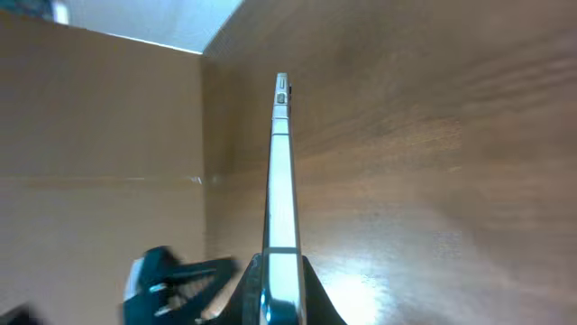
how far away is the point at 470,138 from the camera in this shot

Close to 0.295 m.

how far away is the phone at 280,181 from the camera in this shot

Close to 0.094 m.

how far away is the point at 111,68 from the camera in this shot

Close to 0.818 m.

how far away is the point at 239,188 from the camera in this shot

Close to 0.718 m.

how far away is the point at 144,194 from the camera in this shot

Close to 0.822 m.

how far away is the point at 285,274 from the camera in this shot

Close to 0.070 m.

